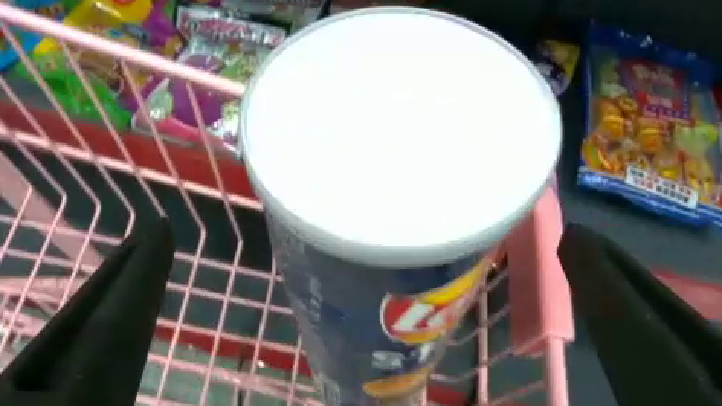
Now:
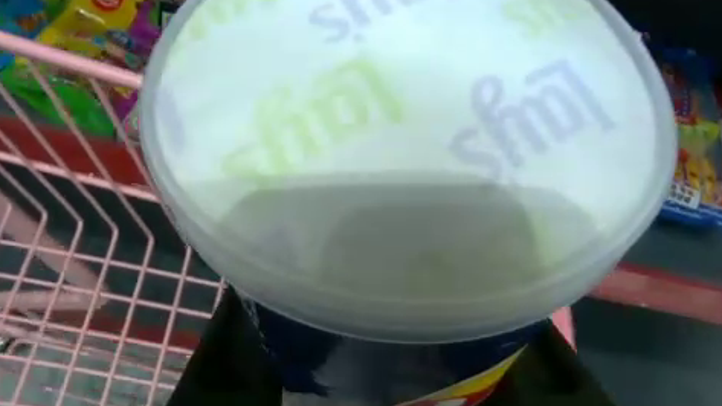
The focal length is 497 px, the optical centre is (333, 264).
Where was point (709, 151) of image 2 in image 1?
[708, 153]
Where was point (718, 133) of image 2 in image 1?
[717, 135]
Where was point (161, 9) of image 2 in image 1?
[176, 4]
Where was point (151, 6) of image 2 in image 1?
[166, 1]
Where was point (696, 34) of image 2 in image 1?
[698, 39]
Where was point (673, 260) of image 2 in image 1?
[672, 258]
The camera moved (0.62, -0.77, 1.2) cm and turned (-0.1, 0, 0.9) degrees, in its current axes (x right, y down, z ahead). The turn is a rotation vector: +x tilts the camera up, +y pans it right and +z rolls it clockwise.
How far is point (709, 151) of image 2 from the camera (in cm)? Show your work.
Same point in image 1: (708, 153)
Lens distortion: small
Without the rotation = (708, 153) rotated by (0.1, 0, -0.9) degrees = (706, 146)
Parallax in y = 146 - 151 = -5 px, too small to triangulate
Estimated depth ≈ 49.8 cm
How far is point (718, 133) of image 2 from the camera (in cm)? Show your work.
Same point in image 1: (717, 135)
Lens distortion: small
Without the rotation = (717, 135) rotated by (0.1, 0, -0.9) degrees = (715, 128)
Parallax in y = 128 - 133 = -5 px, too small to triangulate
Estimated depth ≈ 51.1 cm
